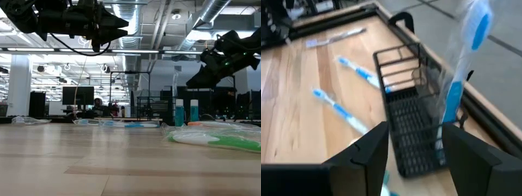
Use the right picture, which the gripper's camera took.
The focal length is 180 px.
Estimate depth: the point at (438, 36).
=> 211.8 centimeters.
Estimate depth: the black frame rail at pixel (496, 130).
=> 22.9 centimeters.
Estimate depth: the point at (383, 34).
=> 52.3 centimeters.
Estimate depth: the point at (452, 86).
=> 14.3 centimeters.
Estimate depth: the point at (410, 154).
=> 23.4 centimeters.
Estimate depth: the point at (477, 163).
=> 6.5 centimeters.
